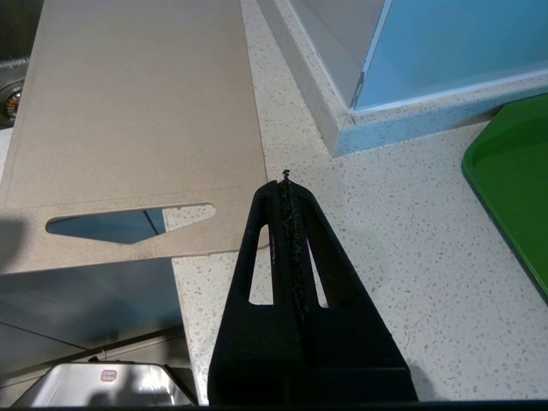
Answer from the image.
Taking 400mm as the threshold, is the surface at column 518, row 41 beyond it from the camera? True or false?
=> False
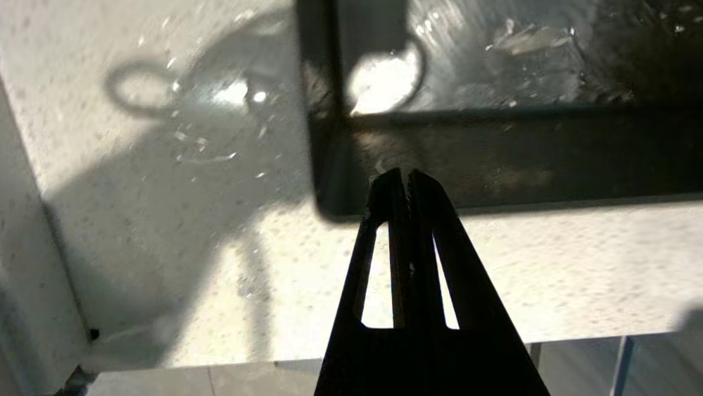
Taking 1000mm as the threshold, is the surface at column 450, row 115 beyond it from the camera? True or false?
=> False
